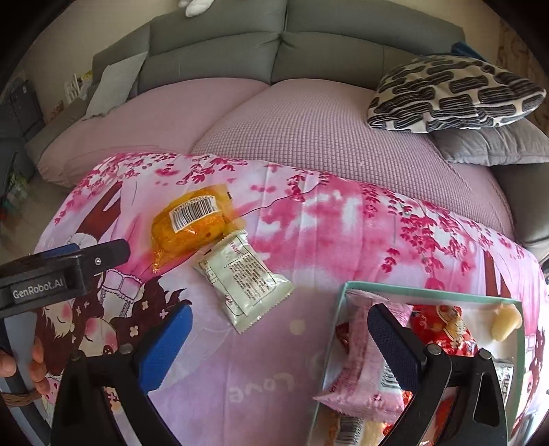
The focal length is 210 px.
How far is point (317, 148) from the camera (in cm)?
30.9
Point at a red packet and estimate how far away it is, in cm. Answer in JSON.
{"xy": [442, 329], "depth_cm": 12.4}
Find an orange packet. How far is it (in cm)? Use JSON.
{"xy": [192, 223], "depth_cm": 18.2}
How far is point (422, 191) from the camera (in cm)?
26.1
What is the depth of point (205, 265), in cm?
18.6
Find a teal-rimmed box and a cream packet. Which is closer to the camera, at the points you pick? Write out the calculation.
Teal-rimmed box: pixel (343, 308), depth ~ 15.3 cm
Cream packet: pixel (243, 278), depth ~ 17.8 cm
Compare the depths: 15.3 < 17.8
Answer: teal-rimmed box
